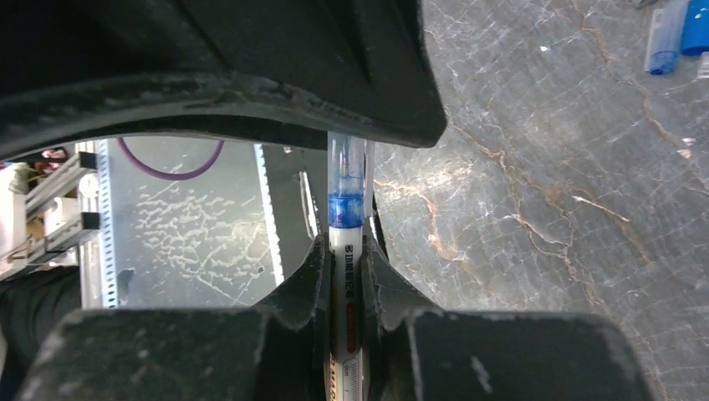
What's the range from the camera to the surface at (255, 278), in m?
Roughly 0.396 meters
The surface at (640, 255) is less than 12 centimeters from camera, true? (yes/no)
No
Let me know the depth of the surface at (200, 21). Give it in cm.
Roughly 4.9 centimeters
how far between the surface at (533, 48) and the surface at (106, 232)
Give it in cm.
Roughly 64.7 centimeters
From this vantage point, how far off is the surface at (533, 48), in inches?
Roughly 10.4 inches
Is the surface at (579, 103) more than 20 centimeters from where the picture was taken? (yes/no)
Yes
